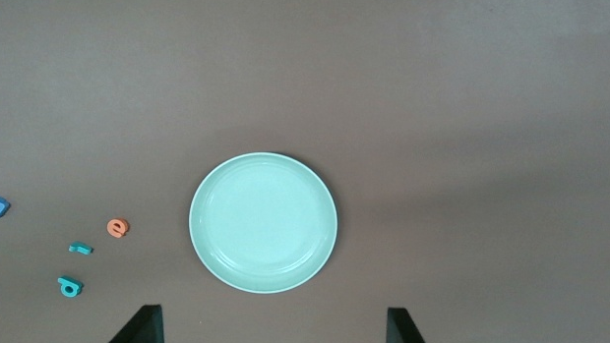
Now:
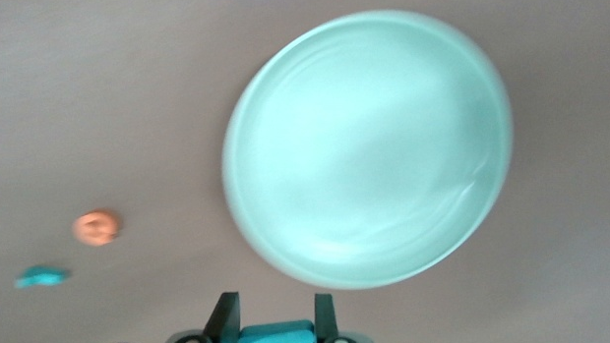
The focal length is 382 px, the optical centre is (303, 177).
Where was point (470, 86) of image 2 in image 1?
[323, 194]
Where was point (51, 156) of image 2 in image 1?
[107, 186]
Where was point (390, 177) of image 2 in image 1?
[279, 233]
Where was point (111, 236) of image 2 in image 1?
[125, 234]
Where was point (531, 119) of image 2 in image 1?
[361, 217]
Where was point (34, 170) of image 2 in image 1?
[97, 191]
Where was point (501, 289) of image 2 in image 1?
[342, 316]
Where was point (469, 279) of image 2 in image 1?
[322, 305]
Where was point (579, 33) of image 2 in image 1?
[386, 178]
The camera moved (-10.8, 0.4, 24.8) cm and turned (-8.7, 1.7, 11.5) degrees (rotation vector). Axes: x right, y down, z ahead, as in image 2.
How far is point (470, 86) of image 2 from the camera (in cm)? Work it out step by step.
In image 1: (323, 194)
Lens distortion: small
Without the rotation = (323, 194) rotated by (8.7, -1.7, -11.5) degrees = (309, 133)
Parallax in x = 309 - 470 = -161 px
Pixels from centre = 309 - 303 = 6 px
Depth = (focal length · move right - pixels from centre · move ahead) / parallax = (382 · (-10.8) - 6 · 24.8) / (-161) = (-4125.6 - 148.8) / (-161) = -4274.4 / (-161) = 26.5 cm
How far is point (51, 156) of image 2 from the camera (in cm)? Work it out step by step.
In image 1: (107, 186)
Lens distortion: small
Without the rotation = (107, 186) rotated by (8.7, -1.7, -11.5) degrees = (92, 169)
Parallax in x = 92 - 51 = 41 px
Pixels from centre = 92 - 303 = -211 px
Depth = (focal length · move right - pixels from centre · move ahead) / parallax = (382 · (-10.8) - (-211) · 24.8) / 41 = (-4125.6 - (-5232.8)) / 41 = 1107.2 / 41 = 27.0 cm
